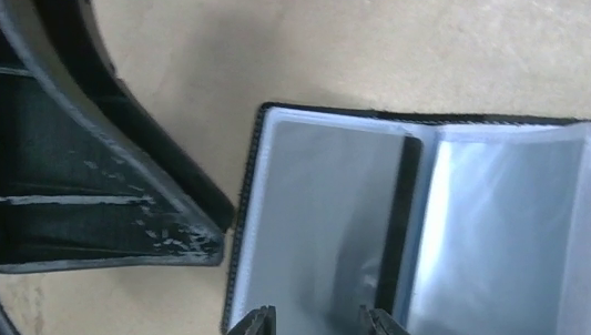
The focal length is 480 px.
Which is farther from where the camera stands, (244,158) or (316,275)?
(244,158)

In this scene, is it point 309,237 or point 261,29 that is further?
point 261,29

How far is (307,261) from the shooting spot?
0.167 metres

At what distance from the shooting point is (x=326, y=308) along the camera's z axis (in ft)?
0.532

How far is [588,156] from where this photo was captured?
0.426ft

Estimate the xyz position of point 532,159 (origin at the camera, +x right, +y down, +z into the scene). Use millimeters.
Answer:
(69, -2, 137)

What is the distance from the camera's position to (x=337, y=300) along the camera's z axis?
6.33 inches

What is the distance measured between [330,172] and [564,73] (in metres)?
0.080

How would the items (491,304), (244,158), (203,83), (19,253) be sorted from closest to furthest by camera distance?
(491,304), (19,253), (244,158), (203,83)

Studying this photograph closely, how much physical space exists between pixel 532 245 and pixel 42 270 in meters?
0.154

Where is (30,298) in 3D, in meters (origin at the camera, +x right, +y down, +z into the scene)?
(-0.177, 0.088, 0.325)

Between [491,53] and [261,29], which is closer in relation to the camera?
[491,53]

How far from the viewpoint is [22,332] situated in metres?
0.327

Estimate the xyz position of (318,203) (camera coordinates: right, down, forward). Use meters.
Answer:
(0.008, 0.013, 0.167)

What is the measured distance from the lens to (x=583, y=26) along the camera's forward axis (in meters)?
0.146

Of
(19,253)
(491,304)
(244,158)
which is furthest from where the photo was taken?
(244,158)

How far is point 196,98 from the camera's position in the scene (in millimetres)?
248

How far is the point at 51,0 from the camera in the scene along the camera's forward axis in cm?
19.5

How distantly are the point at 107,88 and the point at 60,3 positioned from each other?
0.115ft

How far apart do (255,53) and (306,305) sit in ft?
0.394

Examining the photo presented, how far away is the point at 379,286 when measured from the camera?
15.5 cm

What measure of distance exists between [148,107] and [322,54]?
114 mm

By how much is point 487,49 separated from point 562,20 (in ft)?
0.078
